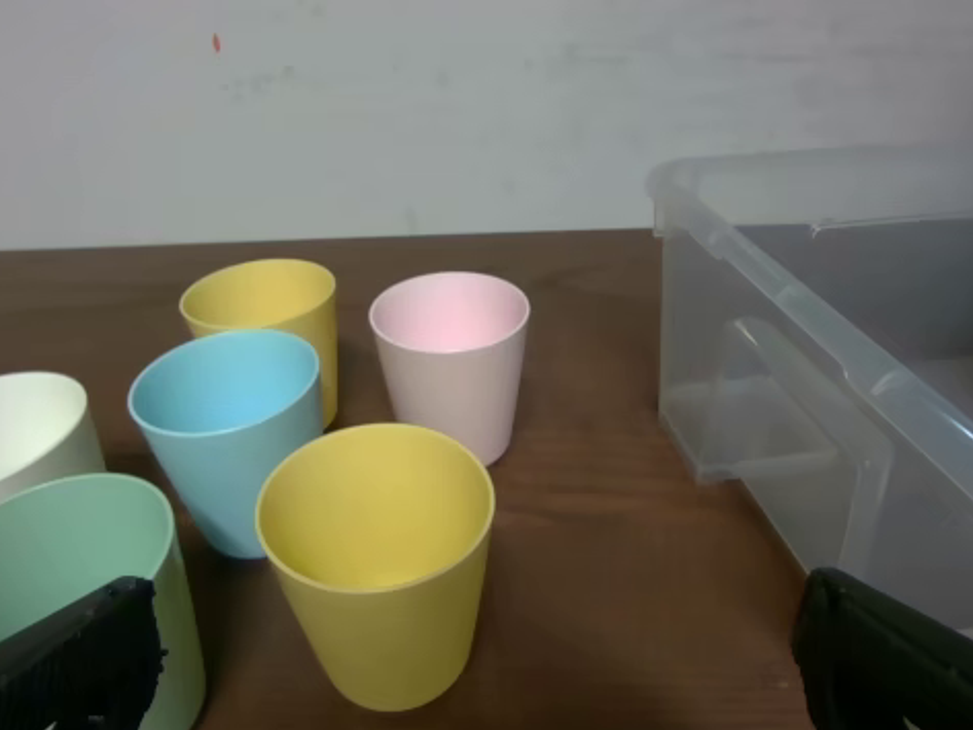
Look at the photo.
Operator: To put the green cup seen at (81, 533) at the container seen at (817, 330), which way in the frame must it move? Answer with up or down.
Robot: Up.
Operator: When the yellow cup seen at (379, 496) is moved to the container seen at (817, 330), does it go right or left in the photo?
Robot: Right.
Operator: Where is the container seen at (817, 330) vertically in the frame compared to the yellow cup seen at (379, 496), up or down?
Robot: Up.
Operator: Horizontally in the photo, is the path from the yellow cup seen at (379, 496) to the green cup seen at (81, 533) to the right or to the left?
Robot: Left.
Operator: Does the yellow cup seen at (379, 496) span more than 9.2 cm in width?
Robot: No.
